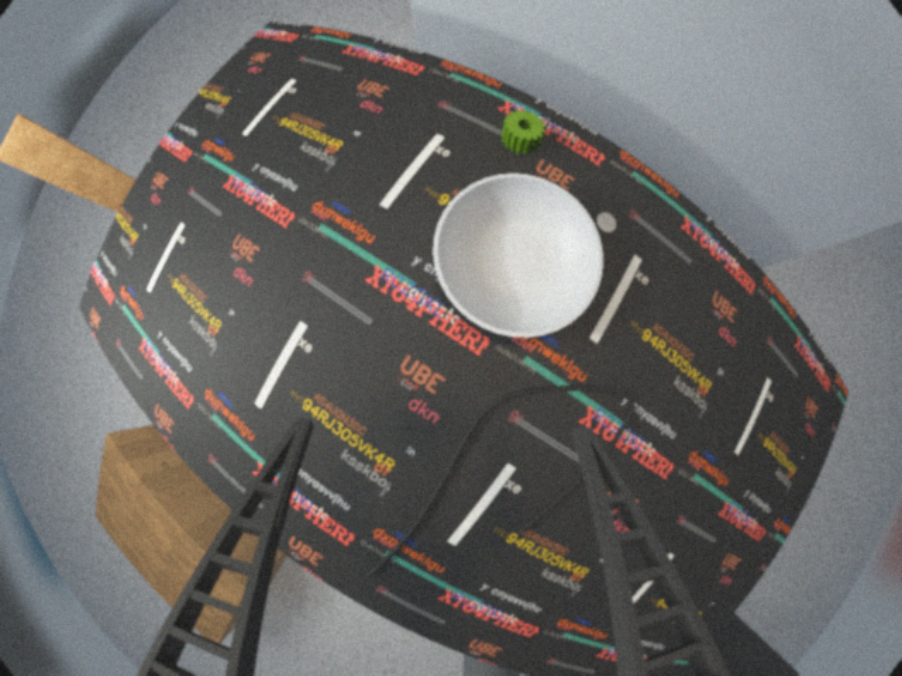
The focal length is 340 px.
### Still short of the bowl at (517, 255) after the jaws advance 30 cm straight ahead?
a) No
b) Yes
a

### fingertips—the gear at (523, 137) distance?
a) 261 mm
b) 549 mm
a

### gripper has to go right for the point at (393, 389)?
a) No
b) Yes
a

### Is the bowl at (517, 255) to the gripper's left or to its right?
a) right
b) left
a

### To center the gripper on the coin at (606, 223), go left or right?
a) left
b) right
b

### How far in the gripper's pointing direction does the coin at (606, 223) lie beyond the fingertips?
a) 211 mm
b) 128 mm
a

